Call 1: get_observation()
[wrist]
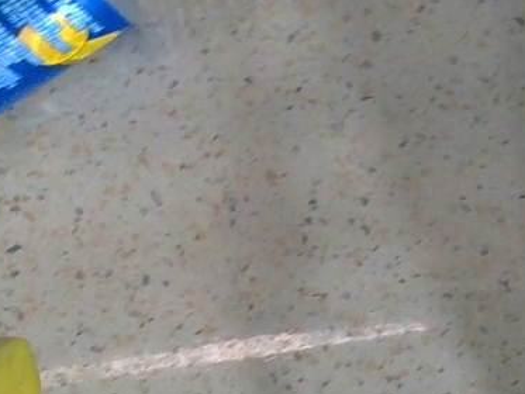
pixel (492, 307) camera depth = 19.6 centimetres.
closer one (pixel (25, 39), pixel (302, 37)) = Pixel (25, 39).
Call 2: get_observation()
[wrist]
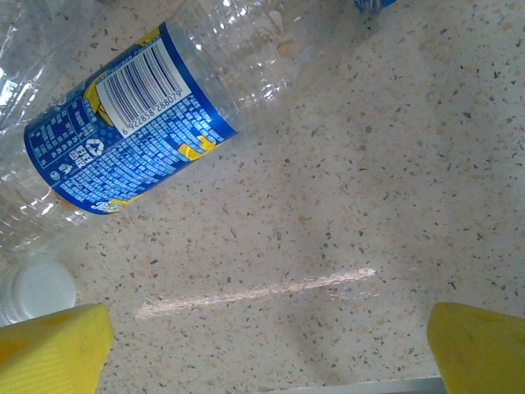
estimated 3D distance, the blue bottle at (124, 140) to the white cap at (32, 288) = 15.2 centimetres.
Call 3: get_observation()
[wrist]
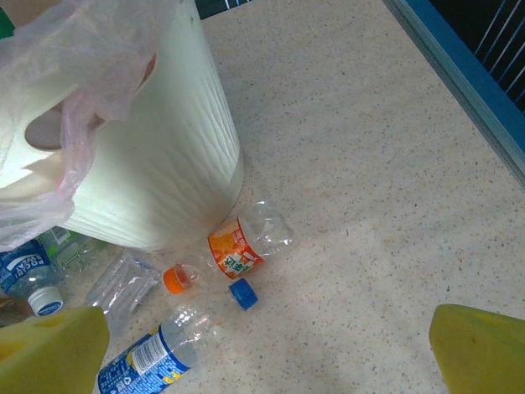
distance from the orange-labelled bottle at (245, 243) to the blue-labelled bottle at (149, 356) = 14.3 centimetres.
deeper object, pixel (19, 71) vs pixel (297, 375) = Pixel (297, 375).
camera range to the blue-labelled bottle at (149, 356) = 31.4 centimetres.
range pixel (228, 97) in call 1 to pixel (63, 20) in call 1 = 6.4 centimetres.
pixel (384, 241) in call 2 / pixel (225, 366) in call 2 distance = 12.8 centimetres.
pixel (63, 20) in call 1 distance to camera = 14.1 centimetres.
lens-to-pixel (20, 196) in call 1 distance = 20.0 centimetres.
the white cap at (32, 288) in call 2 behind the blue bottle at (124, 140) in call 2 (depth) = 8.3 centimetres.
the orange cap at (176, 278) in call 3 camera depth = 36.9 centimetres.
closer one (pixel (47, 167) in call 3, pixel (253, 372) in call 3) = Pixel (47, 167) in call 3.
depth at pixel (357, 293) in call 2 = 18.8 centimetres.
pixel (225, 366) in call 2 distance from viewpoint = 20.6 centimetres.
